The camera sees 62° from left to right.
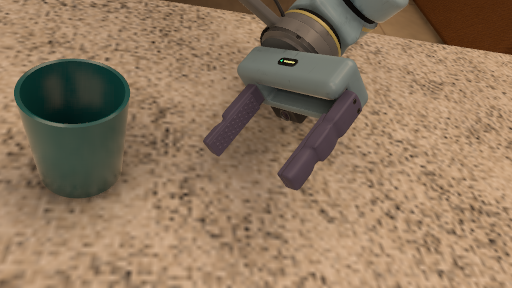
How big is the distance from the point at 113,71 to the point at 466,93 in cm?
45.2

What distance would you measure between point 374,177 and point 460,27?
8.507 feet

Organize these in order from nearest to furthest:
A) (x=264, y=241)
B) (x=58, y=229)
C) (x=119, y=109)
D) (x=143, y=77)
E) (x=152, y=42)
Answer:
(x=119, y=109) < (x=58, y=229) < (x=264, y=241) < (x=143, y=77) < (x=152, y=42)

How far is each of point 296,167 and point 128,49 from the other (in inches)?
10.73

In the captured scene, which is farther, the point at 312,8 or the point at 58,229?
the point at 312,8

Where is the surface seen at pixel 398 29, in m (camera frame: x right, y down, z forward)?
(0.938, -0.754, 2.787)

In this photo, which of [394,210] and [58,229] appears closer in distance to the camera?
[58,229]

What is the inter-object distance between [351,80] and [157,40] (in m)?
0.266

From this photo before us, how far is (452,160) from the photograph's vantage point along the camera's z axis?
0.447 meters

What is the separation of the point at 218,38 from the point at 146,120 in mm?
171

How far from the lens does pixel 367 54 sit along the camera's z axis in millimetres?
564

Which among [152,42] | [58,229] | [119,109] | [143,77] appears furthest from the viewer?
[152,42]

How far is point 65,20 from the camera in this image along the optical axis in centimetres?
46.5

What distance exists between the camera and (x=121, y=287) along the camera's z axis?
0.276 m

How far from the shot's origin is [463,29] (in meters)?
2.577

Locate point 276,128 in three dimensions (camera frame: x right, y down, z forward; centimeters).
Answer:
(2.0, -1.5, 41.9)

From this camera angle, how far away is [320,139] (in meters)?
0.274

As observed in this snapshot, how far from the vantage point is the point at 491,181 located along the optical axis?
1.435 feet

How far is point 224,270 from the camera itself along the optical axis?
0.986 ft

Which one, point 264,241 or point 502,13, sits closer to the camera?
point 264,241

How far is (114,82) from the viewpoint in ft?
0.996

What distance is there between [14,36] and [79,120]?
16.6cm

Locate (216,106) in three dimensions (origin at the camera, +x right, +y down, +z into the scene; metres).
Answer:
(-0.039, -0.037, 0.422)
